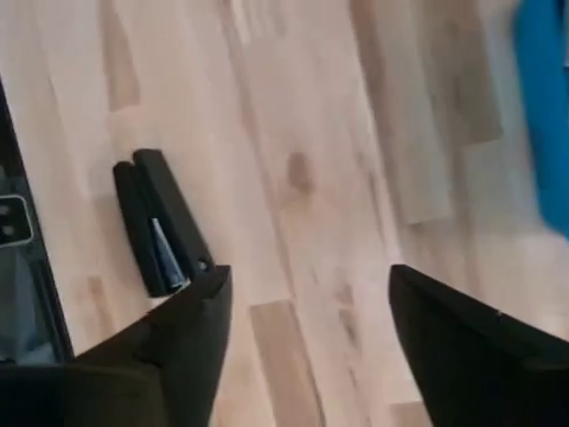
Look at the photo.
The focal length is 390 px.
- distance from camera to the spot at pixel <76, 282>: 35.8 centimetres
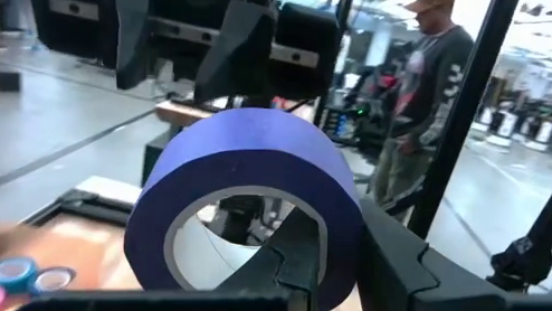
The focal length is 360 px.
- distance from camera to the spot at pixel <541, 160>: 422.7 centimetres
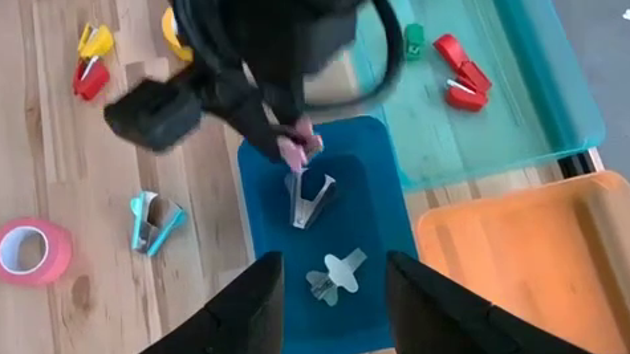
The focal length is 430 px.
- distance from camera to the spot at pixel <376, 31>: 47.0 centimetres
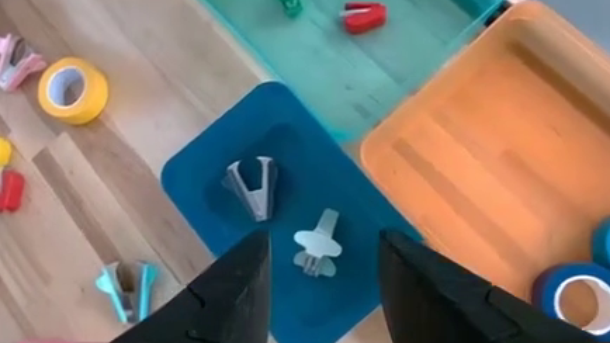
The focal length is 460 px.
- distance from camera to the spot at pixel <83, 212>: 42.8 centimetres
